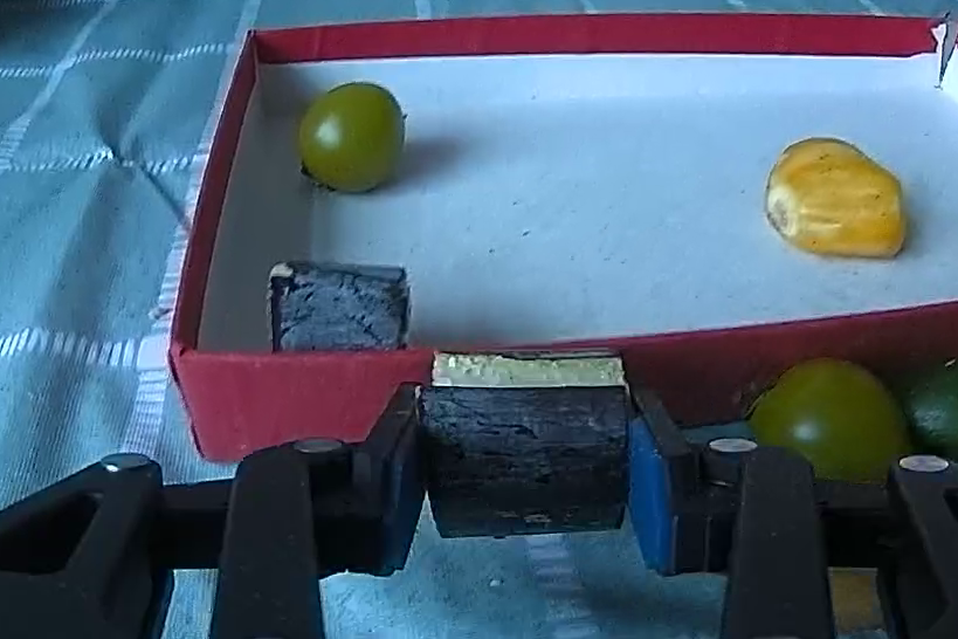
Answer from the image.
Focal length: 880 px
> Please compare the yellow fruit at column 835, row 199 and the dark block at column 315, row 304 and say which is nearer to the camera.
I'd say the dark block.
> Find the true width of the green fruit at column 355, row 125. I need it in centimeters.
The green fruit at column 355, row 125: about 3.3 cm.
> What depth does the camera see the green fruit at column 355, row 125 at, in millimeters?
Looks like 269 mm.
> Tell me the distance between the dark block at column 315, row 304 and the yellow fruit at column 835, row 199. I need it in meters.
0.164 m
